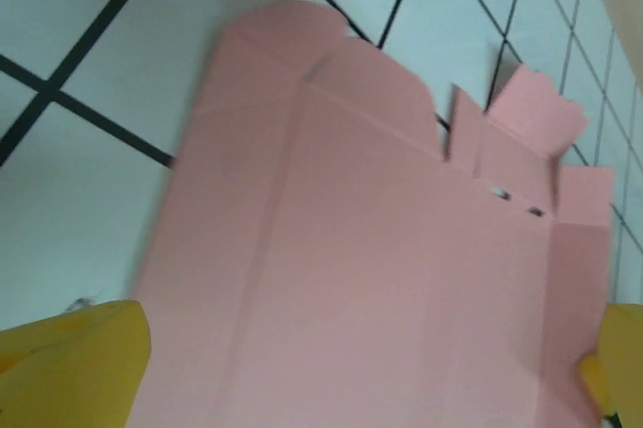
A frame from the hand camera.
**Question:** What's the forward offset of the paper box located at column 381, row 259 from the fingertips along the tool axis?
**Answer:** 10.5 centimeters

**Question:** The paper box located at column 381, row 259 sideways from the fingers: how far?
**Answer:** 0.5 centimeters right

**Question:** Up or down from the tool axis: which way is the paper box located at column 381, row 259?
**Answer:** down

